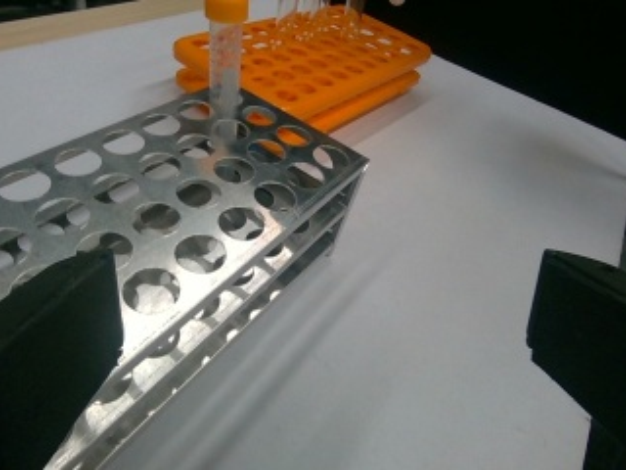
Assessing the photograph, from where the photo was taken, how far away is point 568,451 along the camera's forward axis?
0.729ft

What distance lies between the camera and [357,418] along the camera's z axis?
0.205 m

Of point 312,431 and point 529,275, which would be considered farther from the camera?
point 529,275

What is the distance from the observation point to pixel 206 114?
0.732 ft

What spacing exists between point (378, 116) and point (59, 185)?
1.037ft

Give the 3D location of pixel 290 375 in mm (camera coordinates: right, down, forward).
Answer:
(-12, 70, 212)

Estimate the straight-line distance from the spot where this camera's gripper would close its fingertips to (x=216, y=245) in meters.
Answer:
0.062

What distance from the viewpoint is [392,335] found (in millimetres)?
244

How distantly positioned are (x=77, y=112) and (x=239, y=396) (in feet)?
0.825

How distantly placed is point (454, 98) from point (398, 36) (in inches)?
3.70

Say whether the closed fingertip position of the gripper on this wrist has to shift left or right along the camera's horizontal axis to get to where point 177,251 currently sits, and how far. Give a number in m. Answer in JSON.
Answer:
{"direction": "left", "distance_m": 0.053}

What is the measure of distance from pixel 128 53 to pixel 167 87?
0.067 m

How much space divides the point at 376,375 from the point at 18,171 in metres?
0.190

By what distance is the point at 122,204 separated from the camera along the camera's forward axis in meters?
0.161

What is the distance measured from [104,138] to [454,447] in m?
0.220

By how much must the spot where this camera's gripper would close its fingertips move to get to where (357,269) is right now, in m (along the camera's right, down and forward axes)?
(0.025, 0.014, 0.158)

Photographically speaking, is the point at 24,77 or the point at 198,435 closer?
the point at 198,435

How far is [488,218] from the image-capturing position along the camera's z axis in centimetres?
34.4

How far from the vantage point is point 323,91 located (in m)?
0.322

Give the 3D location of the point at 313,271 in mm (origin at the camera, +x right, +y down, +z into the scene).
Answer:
(0, 22, 261)

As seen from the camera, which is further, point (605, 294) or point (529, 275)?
point (529, 275)

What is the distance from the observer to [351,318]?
0.245 metres

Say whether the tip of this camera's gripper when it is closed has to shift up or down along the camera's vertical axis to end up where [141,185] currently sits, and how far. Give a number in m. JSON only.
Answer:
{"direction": "up", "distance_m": 0.028}

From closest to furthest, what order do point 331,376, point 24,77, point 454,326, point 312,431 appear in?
point 312,431 → point 331,376 → point 454,326 → point 24,77

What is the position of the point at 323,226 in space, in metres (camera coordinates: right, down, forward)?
(0.005, -0.005, 0.228)

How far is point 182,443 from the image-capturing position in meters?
0.177

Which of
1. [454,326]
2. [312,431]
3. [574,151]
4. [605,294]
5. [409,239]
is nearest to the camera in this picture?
[605,294]
